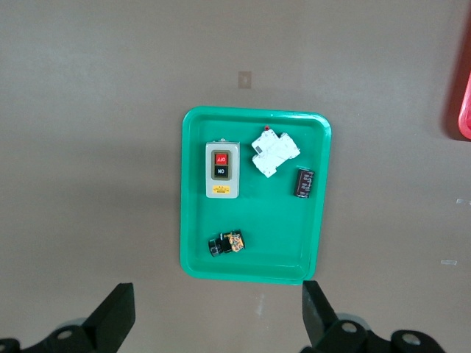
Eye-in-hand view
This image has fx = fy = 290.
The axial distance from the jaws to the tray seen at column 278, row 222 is 38.5cm.
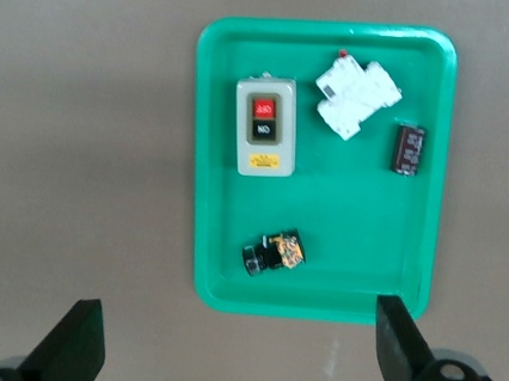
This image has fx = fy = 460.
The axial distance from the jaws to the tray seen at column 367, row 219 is 34.7cm.
